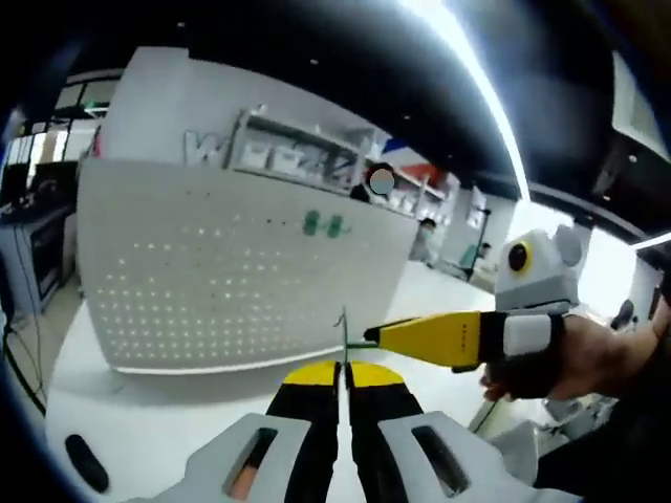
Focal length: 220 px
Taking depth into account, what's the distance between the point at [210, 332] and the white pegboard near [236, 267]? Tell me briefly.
I'd say 0.132 m.

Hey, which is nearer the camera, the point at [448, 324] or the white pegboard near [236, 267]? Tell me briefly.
the point at [448, 324]

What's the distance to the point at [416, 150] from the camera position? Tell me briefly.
Roughly 4.091 m from the viewpoint.

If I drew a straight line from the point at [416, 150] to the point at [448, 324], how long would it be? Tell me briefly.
They're about 4.842 m apart.

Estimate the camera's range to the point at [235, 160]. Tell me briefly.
Roughly 1.826 m from the viewpoint.

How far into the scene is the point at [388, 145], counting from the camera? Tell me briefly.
It's 3.743 m away.

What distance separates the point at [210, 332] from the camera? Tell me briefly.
Close to 0.326 m.

